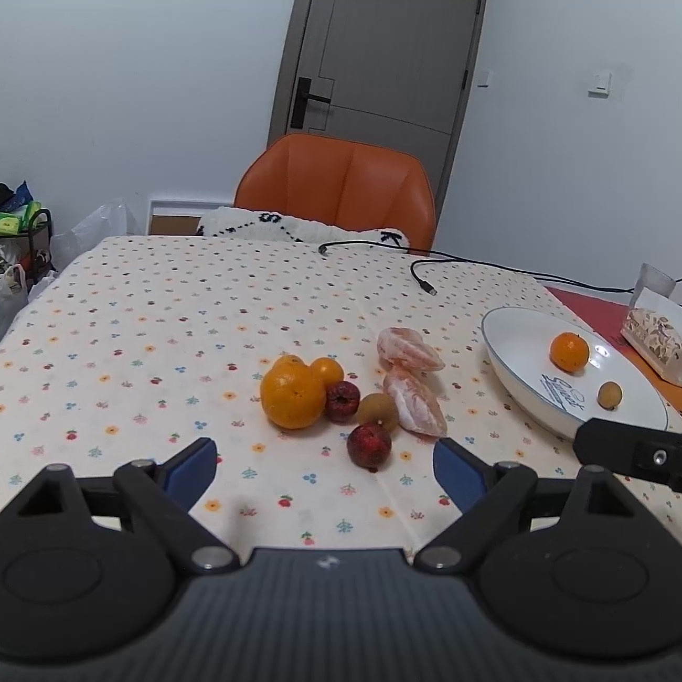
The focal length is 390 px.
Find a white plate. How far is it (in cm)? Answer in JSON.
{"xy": [515, 347], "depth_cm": 35.7}
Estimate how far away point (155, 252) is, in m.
0.441
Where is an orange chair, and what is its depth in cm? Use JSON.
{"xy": [337, 189], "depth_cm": 91.6}
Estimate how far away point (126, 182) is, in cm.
144.7
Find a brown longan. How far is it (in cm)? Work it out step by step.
Location: (377, 412)
Endpoints: (359, 405), (397, 416)
Apparent span = √((397 − 359)² + (416 − 405)²) = 40 px
Actual span ≈ 2.5 cm
Depth = focal length × actual span / apparent span = 390 × 2.5 / 40 = 24.4 cm
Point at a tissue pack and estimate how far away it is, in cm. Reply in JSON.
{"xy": [660, 339], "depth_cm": 42.3}
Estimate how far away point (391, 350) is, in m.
0.285
